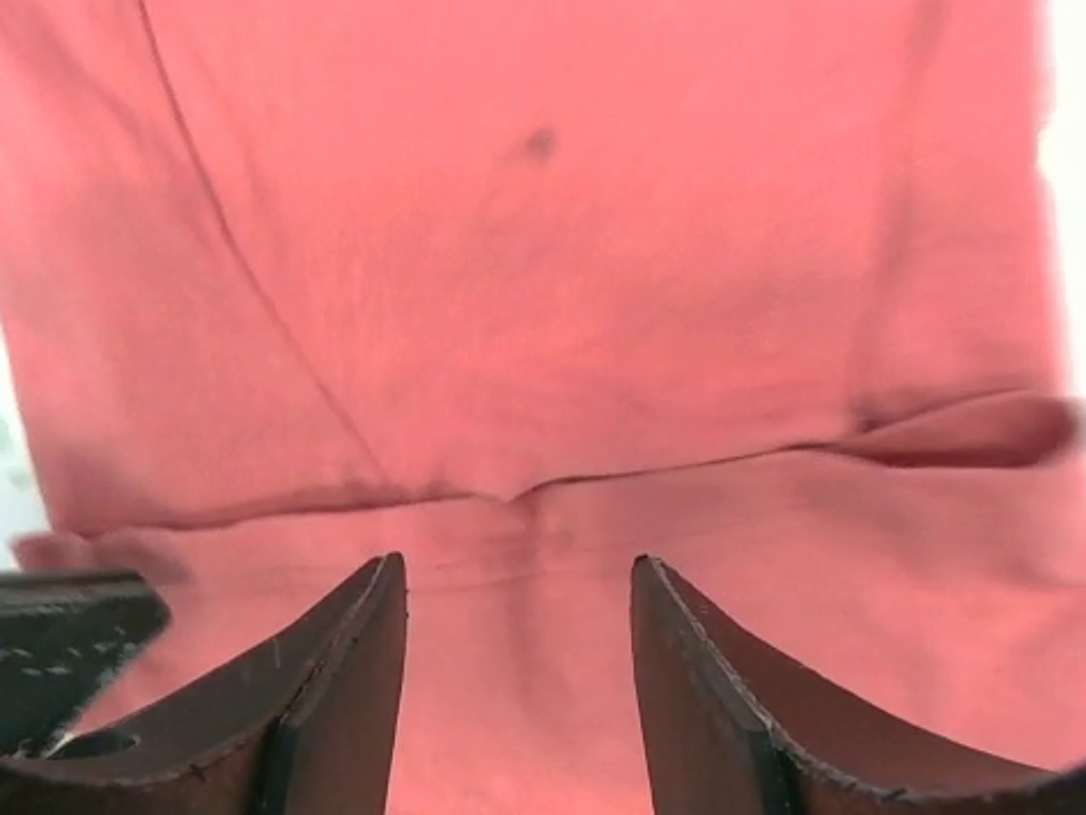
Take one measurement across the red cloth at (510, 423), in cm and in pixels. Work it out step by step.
Actual size ≈ 25.3 cm
Edge pixels: (43, 481), (1059, 355)
Size in pixels = √((1059 − 43)² + (481 − 355)²) = 1024 px
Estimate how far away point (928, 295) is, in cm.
17.9
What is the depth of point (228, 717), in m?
0.082
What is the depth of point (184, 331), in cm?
22.8
